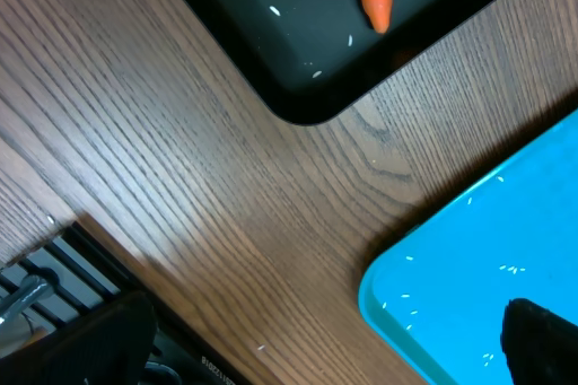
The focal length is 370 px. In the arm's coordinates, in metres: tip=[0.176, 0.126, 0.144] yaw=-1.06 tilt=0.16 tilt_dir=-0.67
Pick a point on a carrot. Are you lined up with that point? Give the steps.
Carrot: at (371, 1)
Where the gripper would land: (292, 143)
Offset right in the picture ≈ 0.043 m
Offset up in the picture ≈ 0.083 m
Picture right, in the arm's axes = (cos(yaw), sin(yaw)) = (cos(-1.06), sin(-1.06)) = (0.489, -0.872)
Picture up, in the arm's axes = (-sin(yaw), cos(yaw)) = (0.872, 0.489)
Move = offset right · picture right + offset up · picture up = 0.043 · (0.489, -0.872) + 0.083 · (0.872, 0.489) = (0.093, 0.003) m
Target = tip + move = (0.176, 0.126) + (0.093, 0.003) = (0.269, 0.129) m
Length of the move = √(0.093² + 0.003²) = 0.093 m
Lined up (within 0.02 m)? 0.093 ≥ 0.02, so no
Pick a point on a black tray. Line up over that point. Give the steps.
Black tray: at (287, 46)
Where the gripper would land: (292, 143)
Offset right in the picture ≈ -0.002 m
Offset up in the picture ≈ 0.058 m
Picture right, in the arm's axes = (cos(yaw), sin(yaw)) = (cos(-1.06), sin(-1.06)) = (0.489, -0.872)
Picture up, in the arm's axes = (-sin(yaw), cos(yaw)) = (0.872, 0.489)
Move = offset right · picture right + offset up · picture up = -0.002 · (0.489, -0.872) + 0.058 · (0.872, 0.489) = (0.050, 0.030) m
Target = tip + move = (0.176, 0.126) + (0.050, 0.030) = (0.226, 0.156) m
Length of the move = √(0.050² + 0.030²) = 0.058 m
Lined up to begin with (within 0.02 m)? 0.058 ≥ 0.02, so no
